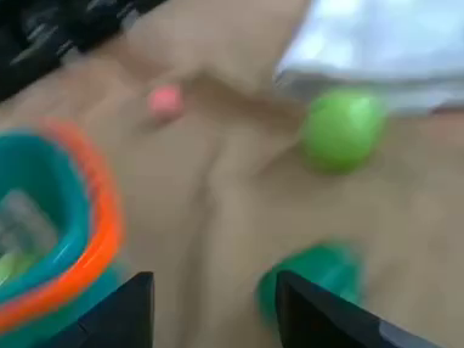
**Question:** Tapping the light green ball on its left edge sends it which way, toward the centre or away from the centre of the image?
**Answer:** Away from the centre

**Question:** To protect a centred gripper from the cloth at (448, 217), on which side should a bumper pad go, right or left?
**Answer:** Right

